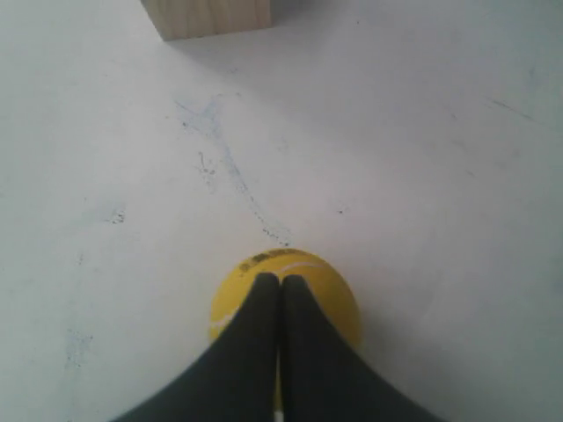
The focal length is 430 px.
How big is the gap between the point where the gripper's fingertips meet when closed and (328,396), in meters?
0.056

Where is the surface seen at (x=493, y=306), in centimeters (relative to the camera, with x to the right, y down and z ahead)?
(9.6, 5.1, 19.8)

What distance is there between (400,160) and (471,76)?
58 mm

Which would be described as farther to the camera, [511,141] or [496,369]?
[511,141]

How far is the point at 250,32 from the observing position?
0.761 ft

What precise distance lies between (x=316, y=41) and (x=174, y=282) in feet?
0.467

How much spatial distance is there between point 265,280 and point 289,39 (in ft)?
0.519

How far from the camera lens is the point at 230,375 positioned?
7.0cm

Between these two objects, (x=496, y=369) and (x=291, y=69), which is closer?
(x=496, y=369)

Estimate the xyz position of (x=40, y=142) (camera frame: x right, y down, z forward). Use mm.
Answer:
(-122, -25, 223)

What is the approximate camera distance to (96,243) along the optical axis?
0.211 metres

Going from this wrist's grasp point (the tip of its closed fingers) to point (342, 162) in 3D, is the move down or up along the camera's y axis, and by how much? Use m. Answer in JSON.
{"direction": "up", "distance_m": 0.047}

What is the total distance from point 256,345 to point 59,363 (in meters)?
0.161

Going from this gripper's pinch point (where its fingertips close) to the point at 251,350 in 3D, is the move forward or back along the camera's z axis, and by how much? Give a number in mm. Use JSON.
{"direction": "back", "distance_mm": 41}

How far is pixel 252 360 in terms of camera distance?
0.076 m

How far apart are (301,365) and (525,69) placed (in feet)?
0.690

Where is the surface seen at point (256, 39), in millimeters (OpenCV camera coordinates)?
(-13, -82, 231)

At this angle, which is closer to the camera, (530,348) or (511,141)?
(530,348)

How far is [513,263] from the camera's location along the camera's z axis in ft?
0.660

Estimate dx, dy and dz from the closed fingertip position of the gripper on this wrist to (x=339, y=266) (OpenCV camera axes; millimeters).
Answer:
(28, 3, 84)

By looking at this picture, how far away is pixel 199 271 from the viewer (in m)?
0.206

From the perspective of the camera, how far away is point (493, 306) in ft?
0.648

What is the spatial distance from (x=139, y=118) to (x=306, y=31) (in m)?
0.099

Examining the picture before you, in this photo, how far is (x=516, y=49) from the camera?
0.733 ft

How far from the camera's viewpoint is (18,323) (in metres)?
0.204
